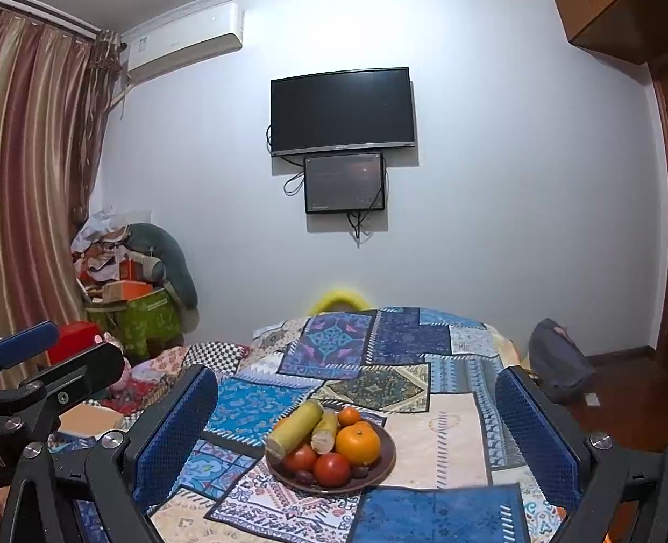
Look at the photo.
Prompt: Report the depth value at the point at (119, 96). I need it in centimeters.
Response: 179.9

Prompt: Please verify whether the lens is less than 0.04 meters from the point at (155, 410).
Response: no

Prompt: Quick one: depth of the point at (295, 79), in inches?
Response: 60.5

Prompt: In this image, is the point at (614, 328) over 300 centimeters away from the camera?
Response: no

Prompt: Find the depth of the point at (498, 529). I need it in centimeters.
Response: 26.7

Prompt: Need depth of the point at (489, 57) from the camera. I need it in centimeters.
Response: 140.9

